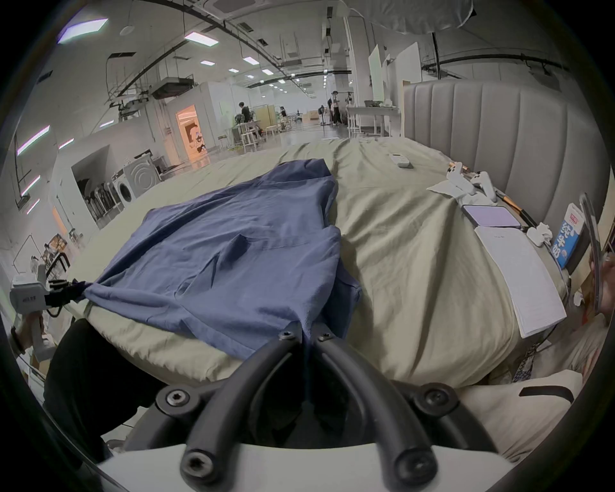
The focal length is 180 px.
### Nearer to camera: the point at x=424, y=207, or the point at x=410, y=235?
point at x=410, y=235

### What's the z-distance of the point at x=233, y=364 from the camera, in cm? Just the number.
14.4

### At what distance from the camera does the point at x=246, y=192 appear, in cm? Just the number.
45.1

